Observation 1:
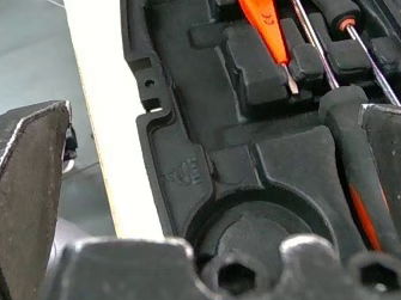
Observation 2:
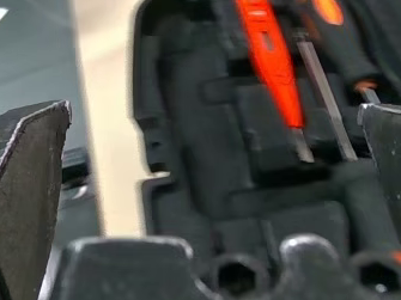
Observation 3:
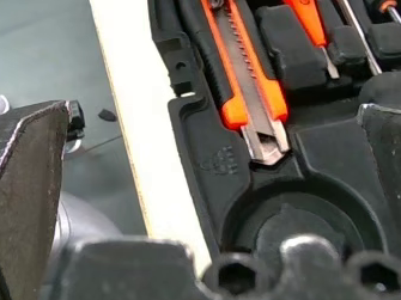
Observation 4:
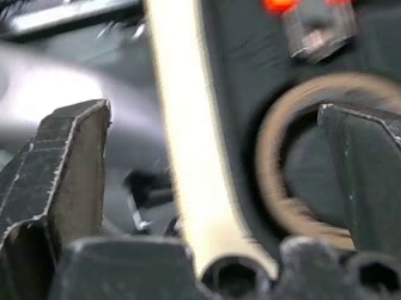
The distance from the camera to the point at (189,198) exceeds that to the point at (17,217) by 9.9cm.
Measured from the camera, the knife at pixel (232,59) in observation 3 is 22.2cm away.
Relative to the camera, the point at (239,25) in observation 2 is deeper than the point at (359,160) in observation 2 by 5.9cm.
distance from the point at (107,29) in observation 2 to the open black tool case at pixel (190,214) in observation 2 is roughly 16.0cm
